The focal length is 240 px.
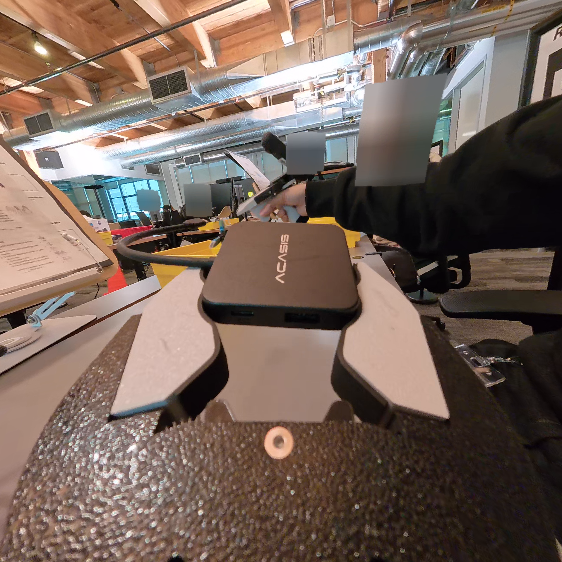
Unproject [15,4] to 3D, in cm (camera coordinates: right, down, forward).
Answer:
(-267.5, -278.1, 237.2)

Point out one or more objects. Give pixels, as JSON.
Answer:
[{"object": "thick black cable", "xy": [144, 256]}]

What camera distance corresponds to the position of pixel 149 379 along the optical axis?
0.213ft

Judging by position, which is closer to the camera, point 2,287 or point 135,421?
point 135,421

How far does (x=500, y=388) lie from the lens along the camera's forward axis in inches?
10.51

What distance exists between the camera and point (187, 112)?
15.456 feet

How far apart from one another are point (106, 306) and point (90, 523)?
65.3 cm

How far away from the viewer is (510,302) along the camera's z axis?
0.403 metres

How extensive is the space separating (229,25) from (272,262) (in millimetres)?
4937

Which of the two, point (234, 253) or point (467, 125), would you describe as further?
point (467, 125)

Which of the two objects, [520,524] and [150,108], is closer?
[520,524]

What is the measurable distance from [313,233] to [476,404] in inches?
3.54

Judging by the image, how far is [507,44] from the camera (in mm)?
2729

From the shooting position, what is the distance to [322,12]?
3.224 m

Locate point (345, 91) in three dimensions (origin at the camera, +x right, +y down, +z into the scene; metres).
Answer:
(1.224, -3.583, 4.451)

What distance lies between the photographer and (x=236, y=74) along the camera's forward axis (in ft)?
10.632

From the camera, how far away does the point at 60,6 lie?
8.999ft

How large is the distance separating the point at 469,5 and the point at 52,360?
172.20 inches
